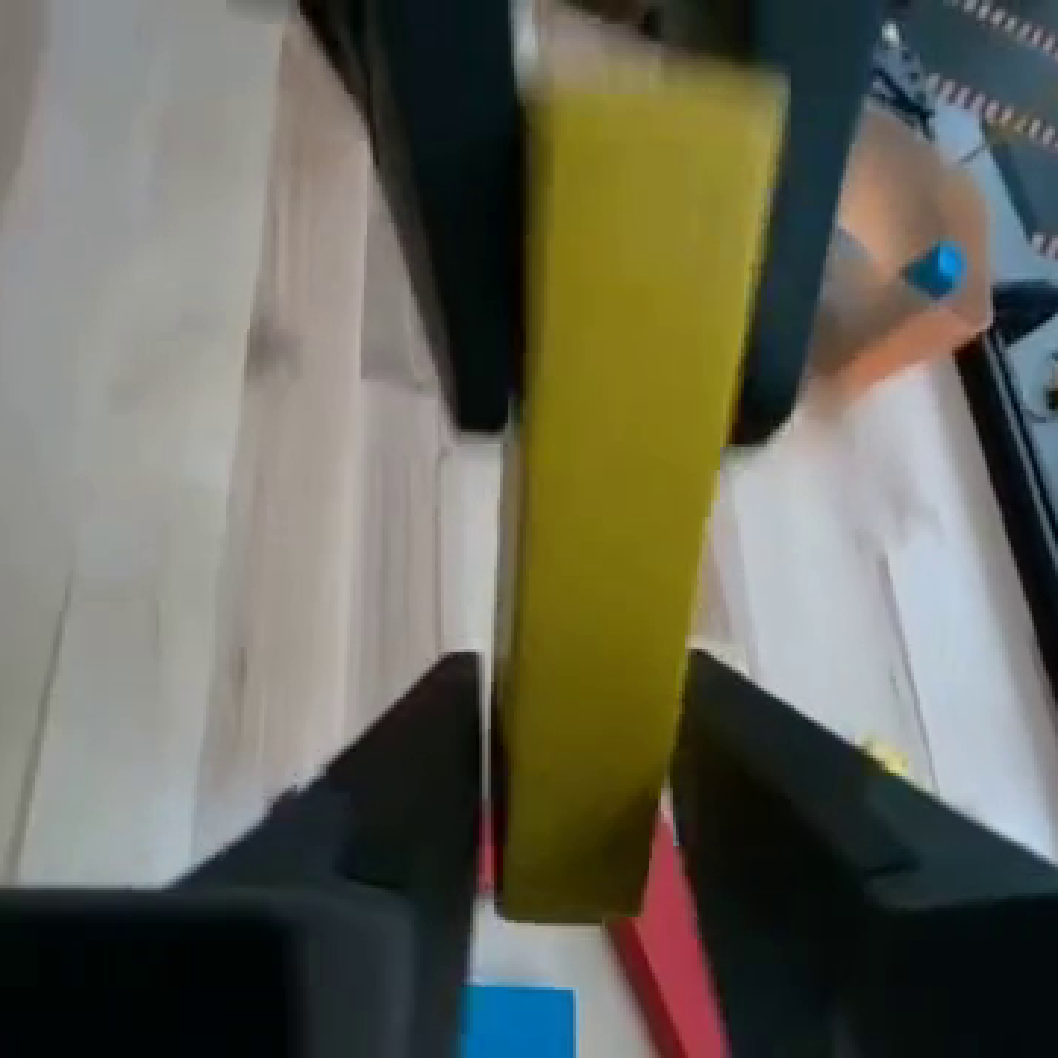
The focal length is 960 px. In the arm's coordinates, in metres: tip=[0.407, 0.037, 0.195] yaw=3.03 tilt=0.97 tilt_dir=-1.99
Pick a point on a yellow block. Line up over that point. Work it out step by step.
Yellow block: pixel (615, 445)
Going straight down, the gripper lands at: (227, 939)
Gap right in the picture ≈ -0.020 m, ignoring height (the point only appears right of the landing spot because of the viewpoint)
Gap up in the picture ≈ 0.000 m
Picture right, in the arm's axes = (cos(yaw), sin(yaw)) = (cos(3.03), sin(3.03)) = (-0.994, 0.111)
Picture up, in the arm's axes = (-sin(yaw), cos(yaw)) = (-0.111, -0.994)
Move = gap right × picture right + gap up × picture up = -0.020 × (-0.994, 0.111) + 0.000 × (-0.111, -0.994) = (0.020, -0.002) m
Target = tip + move = (0.407, 0.037) + (0.020, -0.002) = (0.427, 0.035) m
Distance to move = √(0.020² + (-0.002)²) = 0.02010 m
Lined up to begin with (within 0.02 m)? 0.02010 ≥ 0.02, so no
